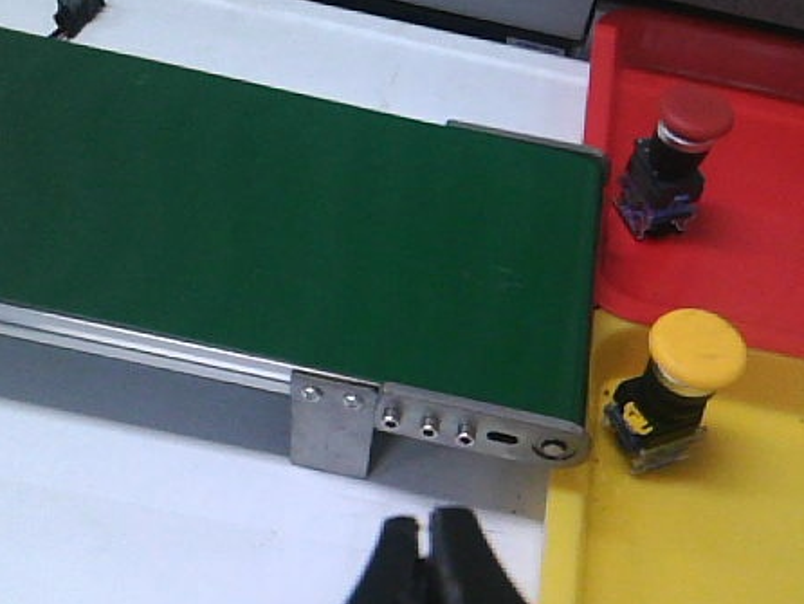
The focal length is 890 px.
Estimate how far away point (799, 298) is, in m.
0.47
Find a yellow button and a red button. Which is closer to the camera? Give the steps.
Yellow button: pixel (694, 347), depth ≈ 34.4 cm
Red button: pixel (700, 116), depth ≈ 42.8 cm
Compare the depths: 34.4 < 42.8
Closer to the camera: yellow button
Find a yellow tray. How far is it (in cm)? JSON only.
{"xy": [783, 595], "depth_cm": 36.7}
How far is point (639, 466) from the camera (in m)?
0.39
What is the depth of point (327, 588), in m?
0.35
